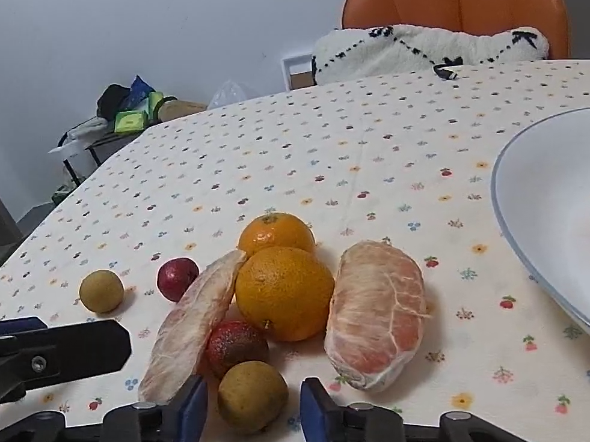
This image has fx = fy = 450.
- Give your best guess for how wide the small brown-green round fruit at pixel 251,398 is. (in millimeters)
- 26 mm
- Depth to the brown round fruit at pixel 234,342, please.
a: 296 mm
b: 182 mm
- b
